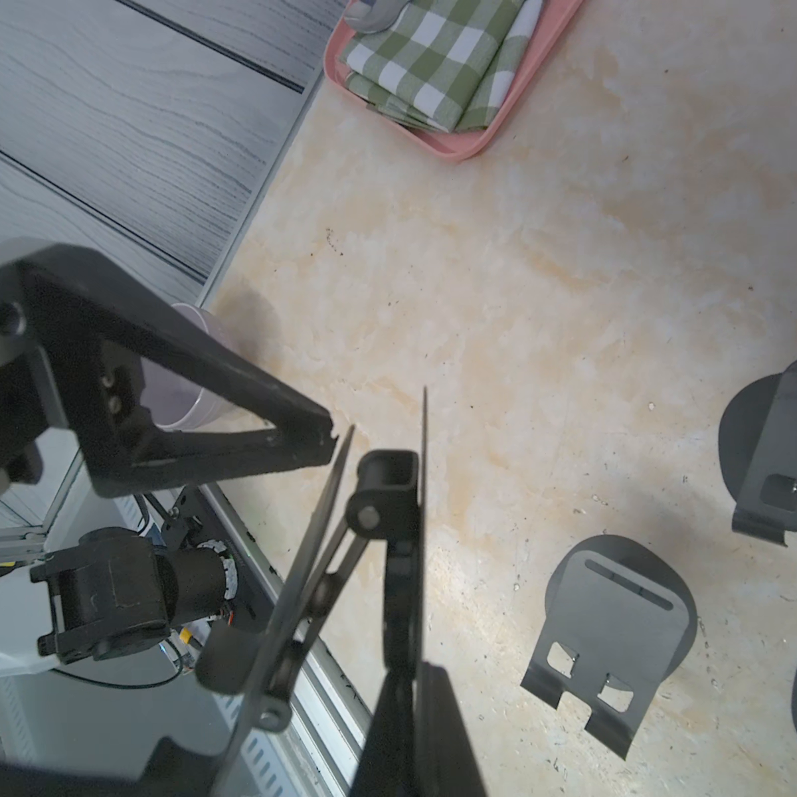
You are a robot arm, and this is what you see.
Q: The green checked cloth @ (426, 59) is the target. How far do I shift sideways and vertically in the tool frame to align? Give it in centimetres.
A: Right 0.1 centimetres and up 17.4 centimetres
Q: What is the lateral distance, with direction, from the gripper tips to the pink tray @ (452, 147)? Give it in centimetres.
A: Right 2.3 centimetres
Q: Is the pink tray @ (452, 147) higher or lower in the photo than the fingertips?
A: Higher
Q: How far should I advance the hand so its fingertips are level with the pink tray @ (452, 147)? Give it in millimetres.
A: 357 millimetres
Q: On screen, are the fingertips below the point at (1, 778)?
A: No
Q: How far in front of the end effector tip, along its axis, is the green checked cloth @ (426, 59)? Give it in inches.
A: 15.4 inches
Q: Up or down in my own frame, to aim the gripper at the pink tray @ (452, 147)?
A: Up
